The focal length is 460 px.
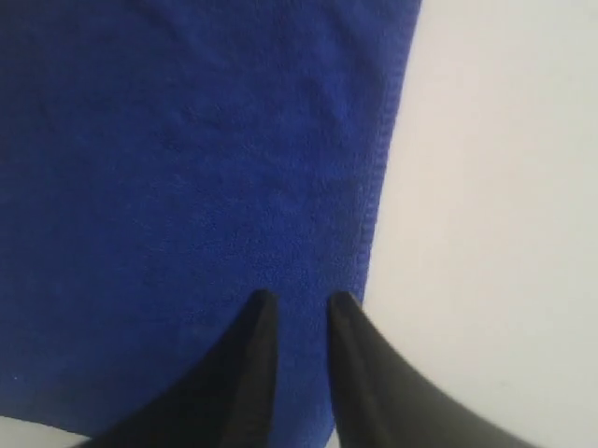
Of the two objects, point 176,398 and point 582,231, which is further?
point 582,231

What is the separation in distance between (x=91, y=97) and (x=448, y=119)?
151 millimetres

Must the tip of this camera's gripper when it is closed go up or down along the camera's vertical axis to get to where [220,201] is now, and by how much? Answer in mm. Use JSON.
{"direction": "up", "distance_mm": 35}

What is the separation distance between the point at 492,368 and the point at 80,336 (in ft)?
0.64

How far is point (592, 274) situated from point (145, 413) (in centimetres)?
18.4

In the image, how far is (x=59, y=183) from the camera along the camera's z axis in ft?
0.70

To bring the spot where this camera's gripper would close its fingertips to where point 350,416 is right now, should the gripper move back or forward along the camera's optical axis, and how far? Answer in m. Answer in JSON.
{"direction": "back", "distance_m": 0.040}

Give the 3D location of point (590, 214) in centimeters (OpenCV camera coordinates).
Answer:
(11.5, 0.4, 18.2)

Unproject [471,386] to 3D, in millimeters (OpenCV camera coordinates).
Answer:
(77, 81, 207)

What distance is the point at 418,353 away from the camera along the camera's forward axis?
209 mm

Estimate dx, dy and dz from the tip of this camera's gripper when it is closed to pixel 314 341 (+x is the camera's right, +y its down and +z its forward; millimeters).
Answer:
(6, 27, 84)

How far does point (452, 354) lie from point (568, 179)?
3.47 inches

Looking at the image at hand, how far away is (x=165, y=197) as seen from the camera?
204 millimetres

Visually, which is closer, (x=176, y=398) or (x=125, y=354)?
(x=176, y=398)

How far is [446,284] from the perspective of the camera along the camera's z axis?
200 millimetres

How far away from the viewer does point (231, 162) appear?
196 millimetres

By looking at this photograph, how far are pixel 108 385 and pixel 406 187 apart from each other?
0.17 m

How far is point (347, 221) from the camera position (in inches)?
7.71

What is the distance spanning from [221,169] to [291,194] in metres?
0.03

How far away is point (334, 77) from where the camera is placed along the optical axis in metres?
0.18

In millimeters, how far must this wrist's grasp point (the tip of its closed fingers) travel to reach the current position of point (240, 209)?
89

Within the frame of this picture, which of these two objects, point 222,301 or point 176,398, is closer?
point 176,398

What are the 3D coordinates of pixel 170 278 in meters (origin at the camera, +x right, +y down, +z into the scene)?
(-0.058, 0.034, 0.212)

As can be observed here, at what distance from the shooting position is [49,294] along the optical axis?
226 mm

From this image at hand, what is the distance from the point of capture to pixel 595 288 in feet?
0.61
